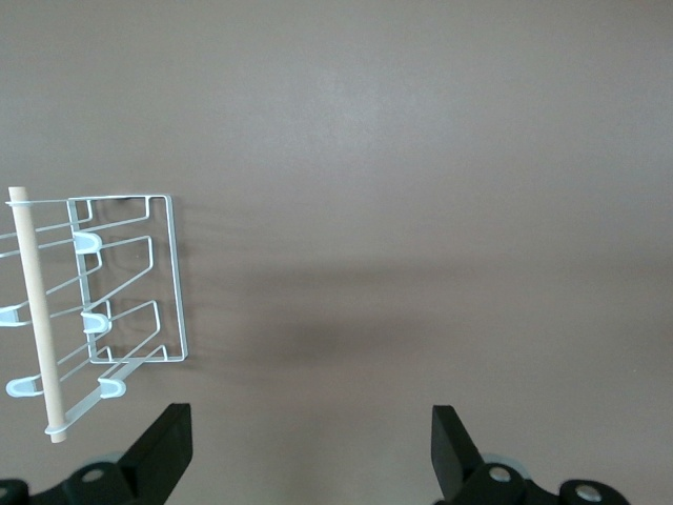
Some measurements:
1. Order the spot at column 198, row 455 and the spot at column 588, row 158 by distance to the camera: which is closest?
spot at column 588, row 158
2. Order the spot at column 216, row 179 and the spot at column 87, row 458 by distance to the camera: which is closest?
spot at column 216, row 179
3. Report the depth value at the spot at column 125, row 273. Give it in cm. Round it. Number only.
55
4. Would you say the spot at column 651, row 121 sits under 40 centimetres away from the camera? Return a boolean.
false
